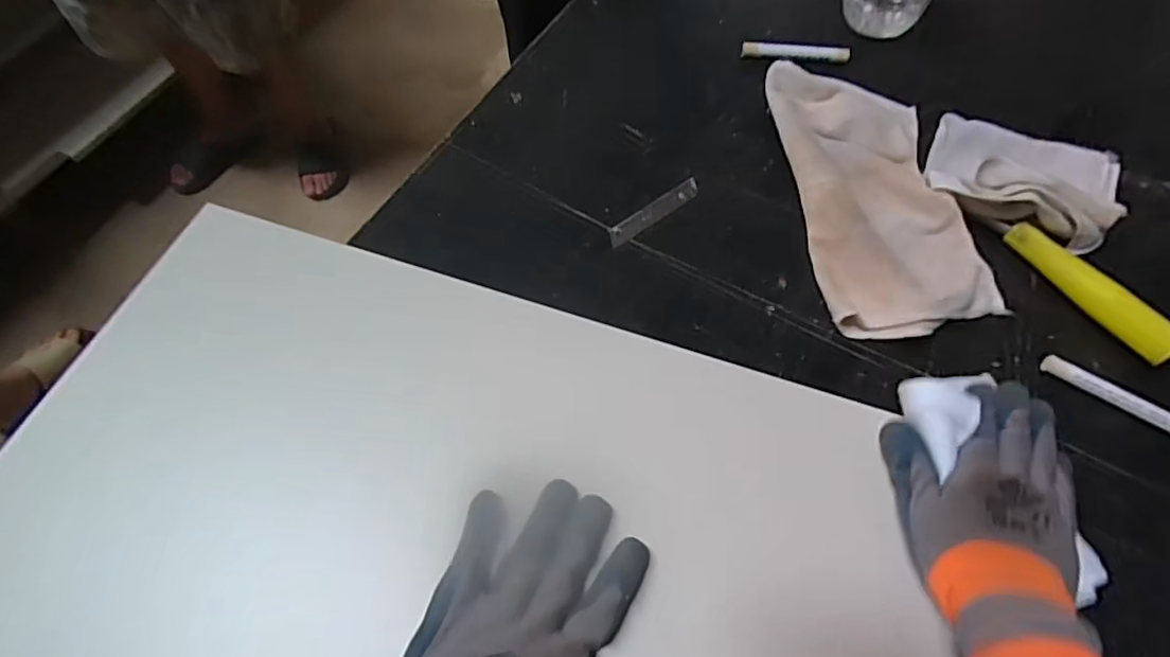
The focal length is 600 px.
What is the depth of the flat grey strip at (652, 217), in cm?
52.1
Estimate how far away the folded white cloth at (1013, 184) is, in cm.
51.7
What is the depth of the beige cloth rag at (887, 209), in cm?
52.2
